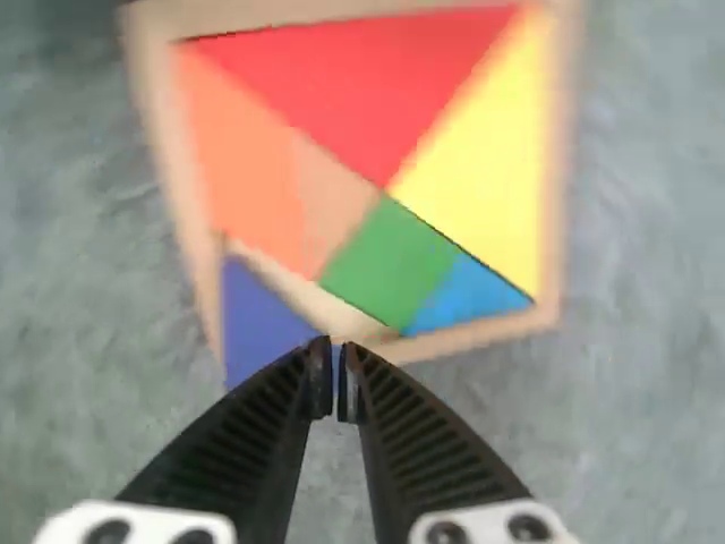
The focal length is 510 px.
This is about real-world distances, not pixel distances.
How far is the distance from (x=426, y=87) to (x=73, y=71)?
9.7 centimetres

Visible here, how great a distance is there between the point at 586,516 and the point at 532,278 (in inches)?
5.34

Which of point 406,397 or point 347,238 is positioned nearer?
point 406,397

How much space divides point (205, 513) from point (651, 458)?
239 millimetres

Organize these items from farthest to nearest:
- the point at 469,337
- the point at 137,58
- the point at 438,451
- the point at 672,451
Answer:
the point at 672,451
the point at 469,337
the point at 137,58
the point at 438,451

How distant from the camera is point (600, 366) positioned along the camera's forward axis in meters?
0.216

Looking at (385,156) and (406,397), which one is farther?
(385,156)

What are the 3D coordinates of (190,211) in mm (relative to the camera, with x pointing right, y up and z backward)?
(-48, 16, -148)

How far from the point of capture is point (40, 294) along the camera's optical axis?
152mm

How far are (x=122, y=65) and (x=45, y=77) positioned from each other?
1.9 cm

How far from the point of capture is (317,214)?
6.20 inches

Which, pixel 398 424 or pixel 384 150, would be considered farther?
pixel 384 150

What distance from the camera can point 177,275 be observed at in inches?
6.29

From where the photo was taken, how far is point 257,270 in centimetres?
15.9

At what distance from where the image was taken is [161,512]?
74 millimetres

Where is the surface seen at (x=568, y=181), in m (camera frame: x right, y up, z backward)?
(0.075, 0.030, -0.184)

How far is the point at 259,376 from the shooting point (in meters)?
0.108

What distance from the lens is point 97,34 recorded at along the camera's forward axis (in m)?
0.133

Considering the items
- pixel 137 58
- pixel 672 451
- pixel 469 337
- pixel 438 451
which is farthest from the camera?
pixel 672 451

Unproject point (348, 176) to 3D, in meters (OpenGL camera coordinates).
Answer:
(-0.003, 0.027, -0.157)

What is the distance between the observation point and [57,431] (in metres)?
0.166

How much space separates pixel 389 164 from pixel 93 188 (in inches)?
3.38

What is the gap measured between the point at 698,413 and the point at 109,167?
0.266 meters
